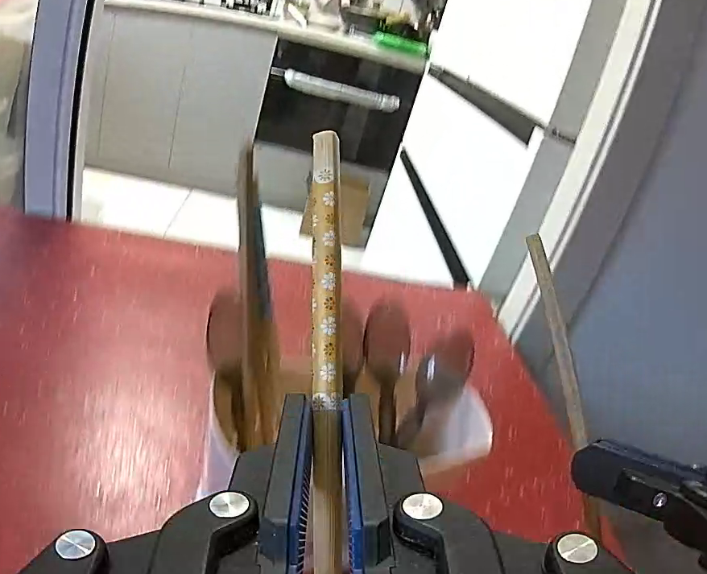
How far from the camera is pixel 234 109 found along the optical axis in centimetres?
186.0

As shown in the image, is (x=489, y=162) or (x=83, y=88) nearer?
(x=83, y=88)

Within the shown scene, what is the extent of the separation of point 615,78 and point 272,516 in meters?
0.568

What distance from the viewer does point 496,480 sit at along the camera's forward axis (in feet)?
1.333

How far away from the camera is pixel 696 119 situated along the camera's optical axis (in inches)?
18.25

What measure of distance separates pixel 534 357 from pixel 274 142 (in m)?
1.575

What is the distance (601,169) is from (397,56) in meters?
1.452

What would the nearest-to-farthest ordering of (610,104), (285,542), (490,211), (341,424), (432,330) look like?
(285,542)
(341,424)
(610,104)
(432,330)
(490,211)

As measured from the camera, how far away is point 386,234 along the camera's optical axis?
4.770 ft

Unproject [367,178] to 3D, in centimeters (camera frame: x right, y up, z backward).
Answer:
(6.0, 45.0, -202.8)

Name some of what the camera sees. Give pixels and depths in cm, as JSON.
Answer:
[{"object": "flower-patterned chopstick", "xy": [325, 276], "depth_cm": 12.2}]

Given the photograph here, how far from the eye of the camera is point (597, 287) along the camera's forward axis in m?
0.579

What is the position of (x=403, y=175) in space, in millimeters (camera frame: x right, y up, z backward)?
(142, 315, -1385)

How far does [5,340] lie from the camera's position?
366mm

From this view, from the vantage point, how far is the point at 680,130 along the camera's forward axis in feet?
1.548

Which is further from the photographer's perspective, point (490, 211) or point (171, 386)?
point (490, 211)

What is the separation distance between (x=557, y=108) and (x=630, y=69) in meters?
0.158

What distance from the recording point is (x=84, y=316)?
0.431 metres
